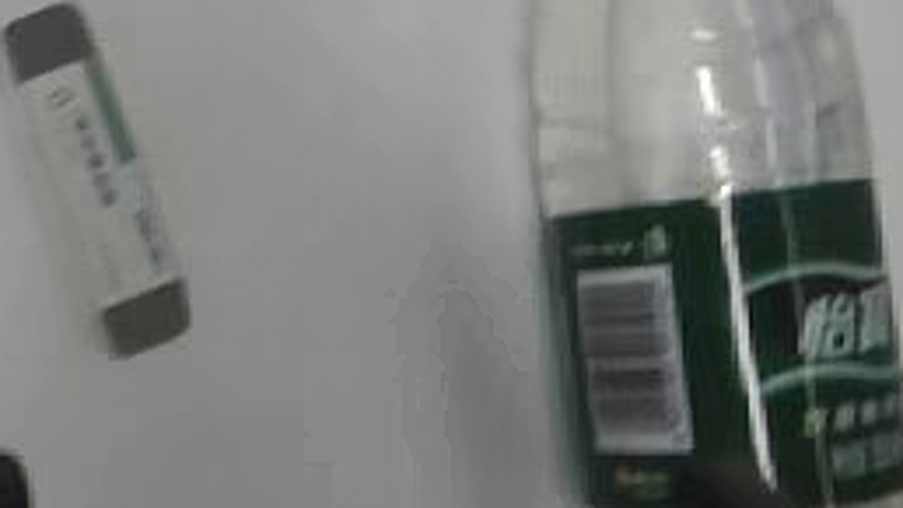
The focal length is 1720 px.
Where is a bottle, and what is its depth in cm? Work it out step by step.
Pixel: (719, 317)
Edge pixels: (535, 177), (865, 134)
Size in pixels = √((865 - 535)² + (177 - 134)²) = 333 px
True size ≈ 6.1 cm
Distance = focal length · true size / size in pixels = 1720 · 6.1 / 333 = 31.5 cm
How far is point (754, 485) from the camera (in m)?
0.111
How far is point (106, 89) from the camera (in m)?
0.321
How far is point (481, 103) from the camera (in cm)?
34.4
